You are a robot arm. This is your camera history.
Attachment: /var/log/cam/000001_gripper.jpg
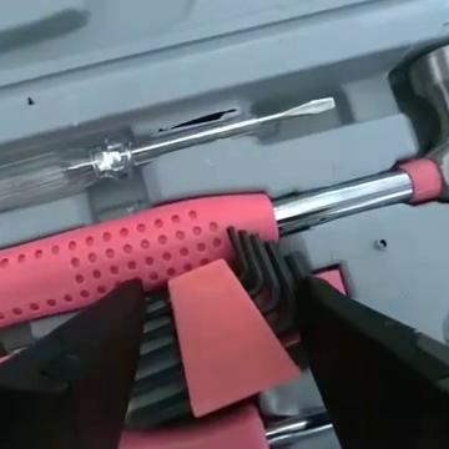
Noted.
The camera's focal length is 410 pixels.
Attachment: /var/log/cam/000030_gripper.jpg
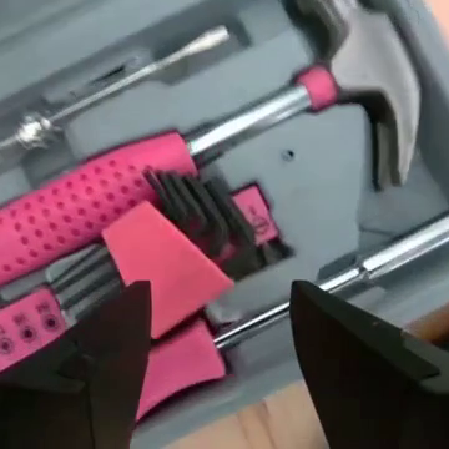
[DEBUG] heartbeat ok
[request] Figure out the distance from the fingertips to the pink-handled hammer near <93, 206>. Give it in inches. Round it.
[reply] 2
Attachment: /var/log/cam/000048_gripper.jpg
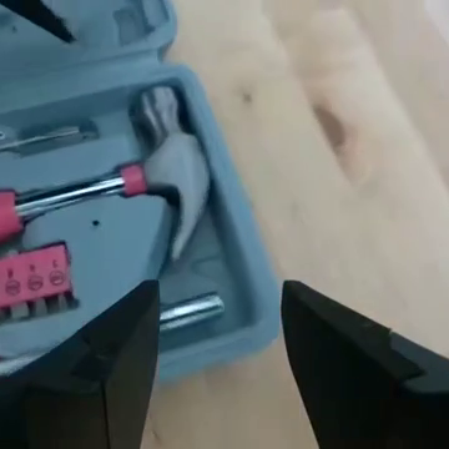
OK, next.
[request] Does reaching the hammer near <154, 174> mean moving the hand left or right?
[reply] left
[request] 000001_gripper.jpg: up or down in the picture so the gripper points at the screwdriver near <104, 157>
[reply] up
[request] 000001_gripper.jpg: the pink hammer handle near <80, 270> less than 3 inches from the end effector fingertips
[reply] Yes.
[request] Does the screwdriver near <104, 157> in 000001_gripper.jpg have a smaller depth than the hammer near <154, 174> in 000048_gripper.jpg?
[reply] Yes.
